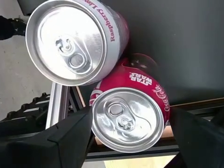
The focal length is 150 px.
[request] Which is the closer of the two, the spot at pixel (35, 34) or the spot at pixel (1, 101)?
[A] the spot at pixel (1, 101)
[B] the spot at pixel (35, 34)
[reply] B
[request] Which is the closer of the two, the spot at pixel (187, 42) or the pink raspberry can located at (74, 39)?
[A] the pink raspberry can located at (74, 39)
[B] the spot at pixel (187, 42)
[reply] A
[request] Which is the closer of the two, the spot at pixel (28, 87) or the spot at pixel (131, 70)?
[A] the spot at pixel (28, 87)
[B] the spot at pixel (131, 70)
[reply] B
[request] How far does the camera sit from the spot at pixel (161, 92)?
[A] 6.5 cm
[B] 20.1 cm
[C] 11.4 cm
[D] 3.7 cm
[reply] C
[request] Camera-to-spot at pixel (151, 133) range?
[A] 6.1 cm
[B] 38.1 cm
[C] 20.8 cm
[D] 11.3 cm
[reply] D
